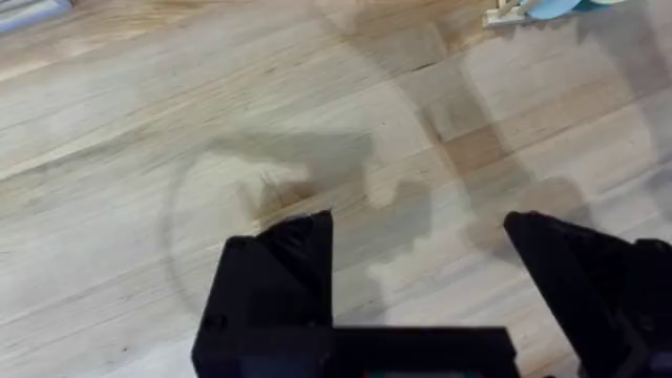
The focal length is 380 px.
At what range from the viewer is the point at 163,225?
1.357 feet

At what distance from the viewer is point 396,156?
1.456 ft

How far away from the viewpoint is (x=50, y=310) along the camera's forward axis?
0.40 metres

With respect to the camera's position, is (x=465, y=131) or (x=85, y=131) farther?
(x=465, y=131)

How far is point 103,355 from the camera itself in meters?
0.41

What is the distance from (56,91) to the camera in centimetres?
39.7

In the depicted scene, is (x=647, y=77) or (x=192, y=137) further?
(x=647, y=77)

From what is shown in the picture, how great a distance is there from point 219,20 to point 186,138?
0.436 feet

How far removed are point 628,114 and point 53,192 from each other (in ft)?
2.21

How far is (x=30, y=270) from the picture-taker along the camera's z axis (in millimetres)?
399

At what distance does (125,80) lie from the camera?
40.5 cm

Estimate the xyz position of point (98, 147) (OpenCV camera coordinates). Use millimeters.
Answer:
(-248, -48, 403)

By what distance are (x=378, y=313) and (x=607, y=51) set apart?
1.400 ft

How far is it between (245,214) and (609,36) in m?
0.49

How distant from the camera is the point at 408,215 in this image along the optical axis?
44.7cm

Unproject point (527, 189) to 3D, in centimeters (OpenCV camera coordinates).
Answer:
(23.7, -0.4, 46.5)

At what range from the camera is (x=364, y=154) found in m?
0.44

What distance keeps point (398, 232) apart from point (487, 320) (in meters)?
0.16

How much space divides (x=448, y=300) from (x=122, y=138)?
16.15 inches

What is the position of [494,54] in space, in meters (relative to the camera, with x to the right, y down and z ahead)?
(0.192, -0.165, 0.455)
